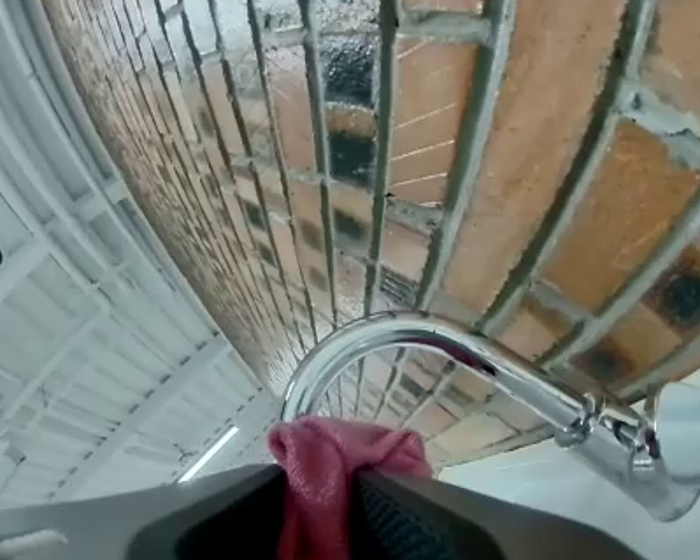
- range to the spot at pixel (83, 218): 109.8 cm.
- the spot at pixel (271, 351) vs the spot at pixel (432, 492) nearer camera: The spot at pixel (432, 492).
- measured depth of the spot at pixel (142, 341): 183.2 cm.
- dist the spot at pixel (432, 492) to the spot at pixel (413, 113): 19.3 cm.
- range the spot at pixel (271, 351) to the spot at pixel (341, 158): 91.0 cm.
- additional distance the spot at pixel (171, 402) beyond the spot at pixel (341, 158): 202.0 cm.
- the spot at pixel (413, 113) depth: 15.9 cm.
